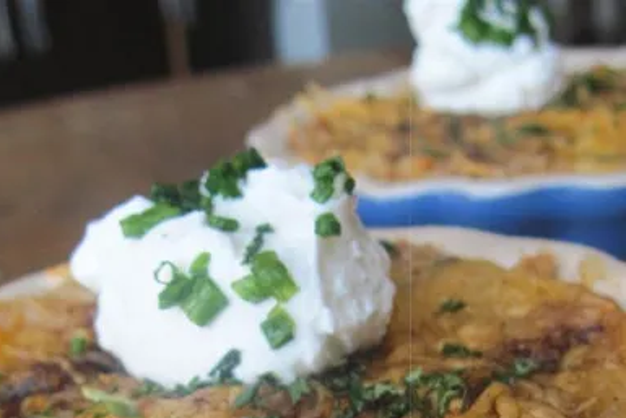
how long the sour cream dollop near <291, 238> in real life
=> 3.9 cm
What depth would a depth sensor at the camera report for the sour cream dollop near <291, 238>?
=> 28.7 cm
